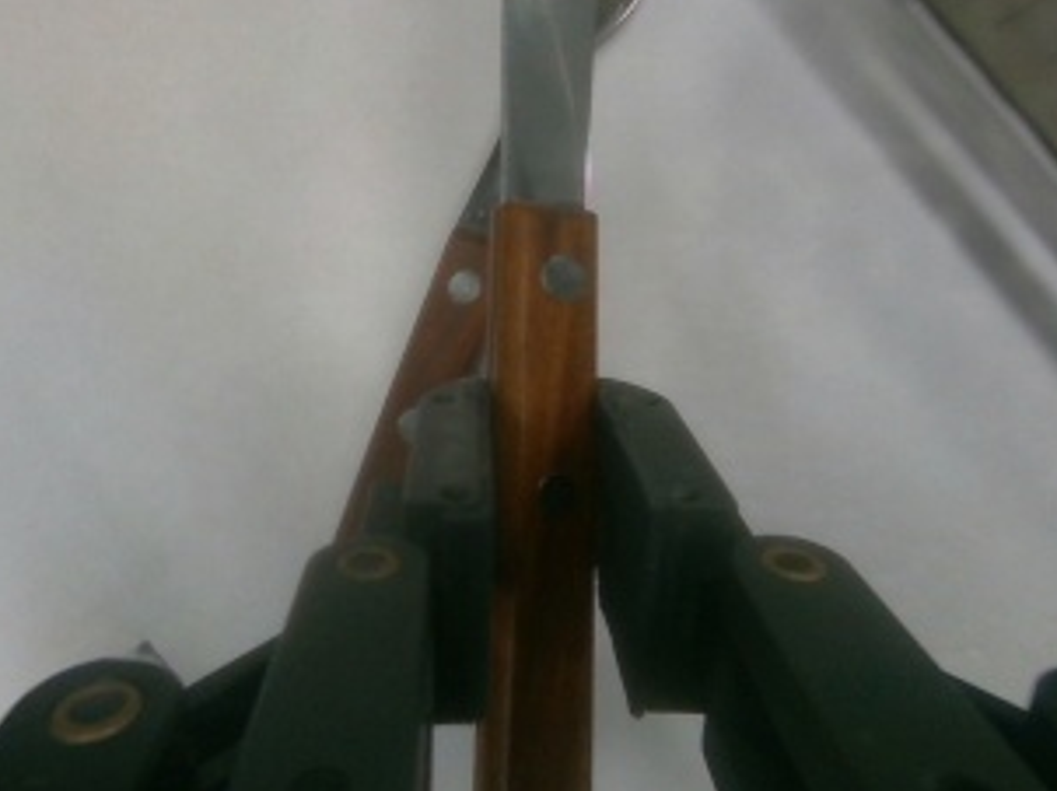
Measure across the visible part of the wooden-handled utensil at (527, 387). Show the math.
Real size ~ 1.1 cm
Edge pixels: (490, 387), (595, 389)
Size in pixels = sqrt((595 - 490)**2 + (389 - 387)**2) = 105 px
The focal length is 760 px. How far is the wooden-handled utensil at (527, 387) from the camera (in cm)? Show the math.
Distance = focal length * real size / size in pixels = 760 * 1.1 / 105 = 8.0 cm
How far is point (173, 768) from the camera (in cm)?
5.5
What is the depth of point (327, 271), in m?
0.15
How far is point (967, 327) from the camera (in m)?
0.14
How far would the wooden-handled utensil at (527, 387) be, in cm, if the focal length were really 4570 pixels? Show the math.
Distance = focal length * real size / size in pixels = 4570 * 1.1 / 105 = 47.9 cm
